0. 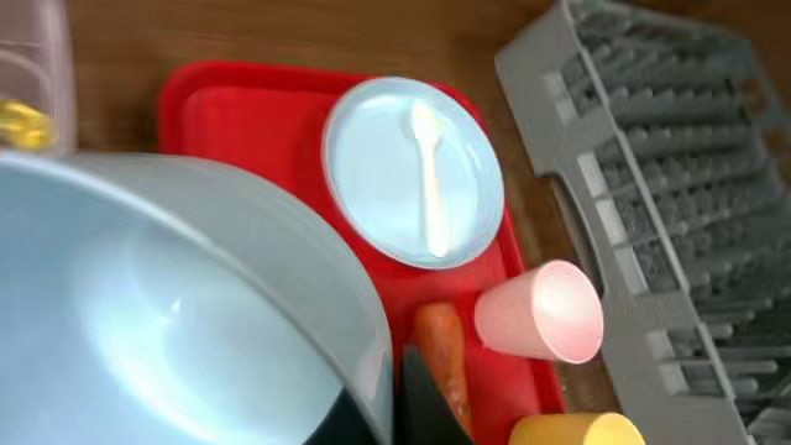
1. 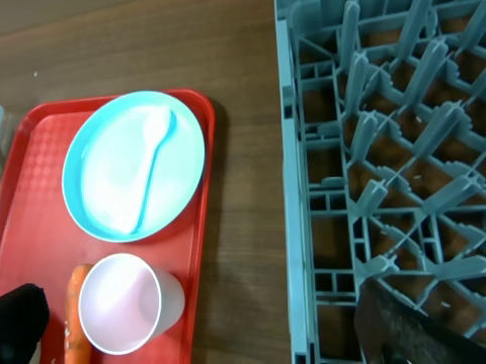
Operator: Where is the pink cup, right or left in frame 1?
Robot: Left
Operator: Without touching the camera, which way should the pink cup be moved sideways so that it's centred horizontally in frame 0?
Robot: Left
